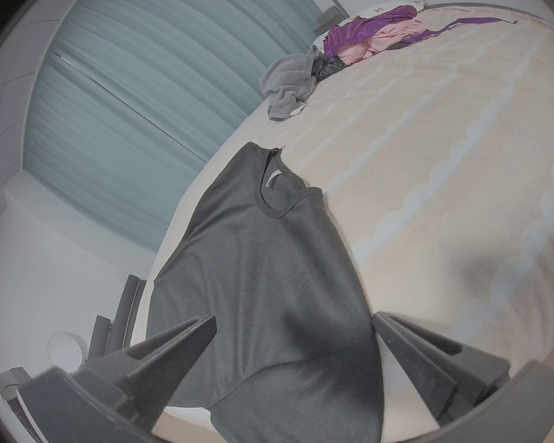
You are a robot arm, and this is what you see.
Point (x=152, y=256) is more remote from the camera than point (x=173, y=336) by 2156 millimeters.
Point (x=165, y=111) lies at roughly 1227 millimeters from the camera.
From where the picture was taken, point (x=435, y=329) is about 56 millimeters away.
